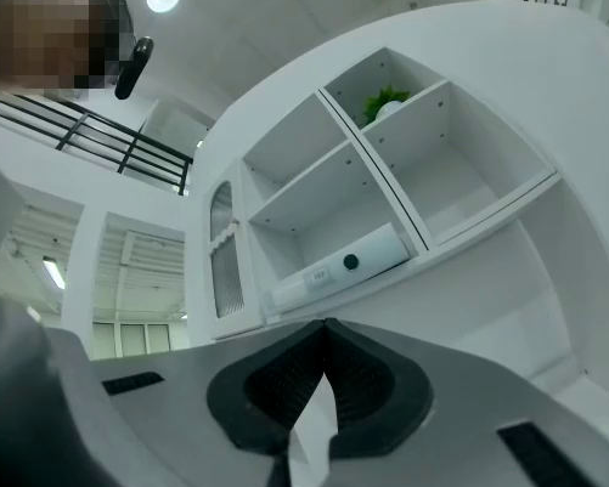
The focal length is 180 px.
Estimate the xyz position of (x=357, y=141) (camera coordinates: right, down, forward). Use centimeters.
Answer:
(12.2, -23.9, 38.1)

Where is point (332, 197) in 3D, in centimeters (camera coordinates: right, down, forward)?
(9.0, -15.0, 57.8)

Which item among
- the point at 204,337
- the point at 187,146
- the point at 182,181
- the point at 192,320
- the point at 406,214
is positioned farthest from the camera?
the point at 187,146

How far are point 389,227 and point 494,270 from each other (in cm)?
37.7

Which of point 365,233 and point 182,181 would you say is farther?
point 182,181

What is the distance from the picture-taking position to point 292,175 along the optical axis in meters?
0.836

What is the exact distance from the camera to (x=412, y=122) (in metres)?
0.360

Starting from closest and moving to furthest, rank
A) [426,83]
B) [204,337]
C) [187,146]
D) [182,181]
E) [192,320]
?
[426,83], [204,337], [192,320], [182,181], [187,146]

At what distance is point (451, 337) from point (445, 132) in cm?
59.4

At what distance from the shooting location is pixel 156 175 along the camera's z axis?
190.1 centimetres

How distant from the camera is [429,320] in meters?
0.421

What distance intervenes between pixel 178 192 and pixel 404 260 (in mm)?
2573

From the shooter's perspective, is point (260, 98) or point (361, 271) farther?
point (260, 98)

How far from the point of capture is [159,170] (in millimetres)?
1969

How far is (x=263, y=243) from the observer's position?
0.586m

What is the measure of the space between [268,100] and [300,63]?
0.427 meters

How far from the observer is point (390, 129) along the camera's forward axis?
375 mm

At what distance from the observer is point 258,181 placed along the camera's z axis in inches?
28.95

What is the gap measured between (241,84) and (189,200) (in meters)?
3.614

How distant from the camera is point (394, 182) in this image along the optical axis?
0.315 meters

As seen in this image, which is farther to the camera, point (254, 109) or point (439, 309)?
point (254, 109)

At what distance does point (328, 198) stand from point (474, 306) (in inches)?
20.97

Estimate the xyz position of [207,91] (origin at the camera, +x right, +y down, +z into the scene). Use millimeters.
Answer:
(-2200, -3223, 3052)
